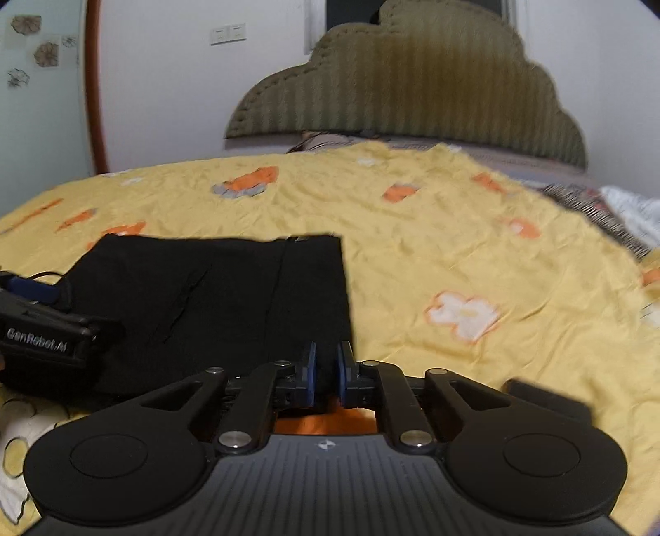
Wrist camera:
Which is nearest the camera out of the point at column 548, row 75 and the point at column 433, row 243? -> the point at column 433, row 243
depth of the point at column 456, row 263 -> approx. 11.1 in
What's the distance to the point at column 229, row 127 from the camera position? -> approx. 49.5 in
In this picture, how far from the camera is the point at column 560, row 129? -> approx. 50.0 in
